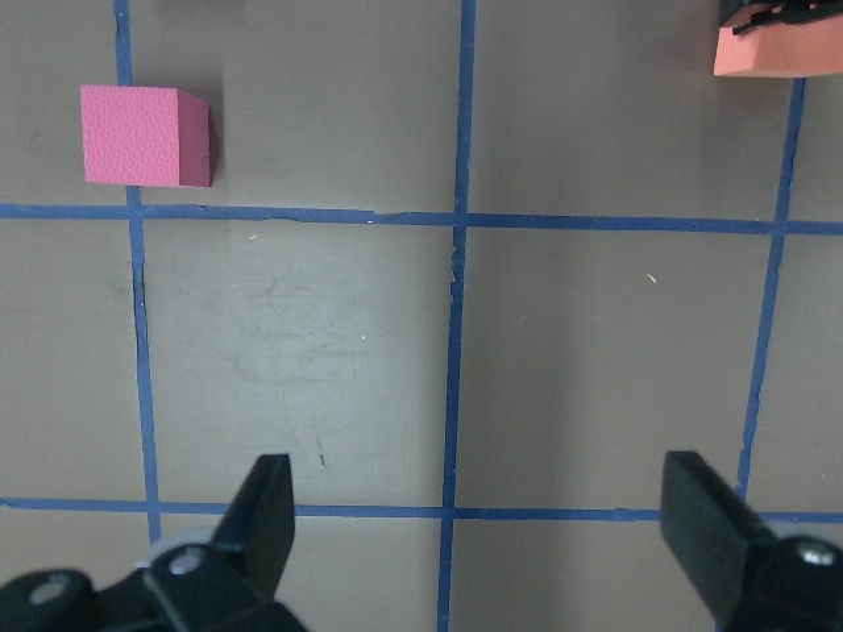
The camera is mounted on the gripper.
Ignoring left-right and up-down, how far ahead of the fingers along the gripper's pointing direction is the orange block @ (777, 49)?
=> 26.0 centimetres
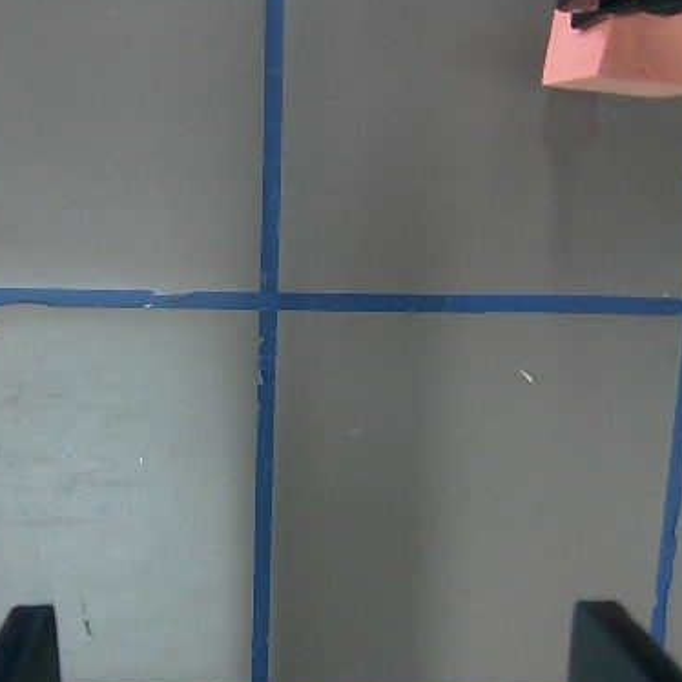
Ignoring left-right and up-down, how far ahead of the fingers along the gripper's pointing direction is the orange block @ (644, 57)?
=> 27.4 centimetres
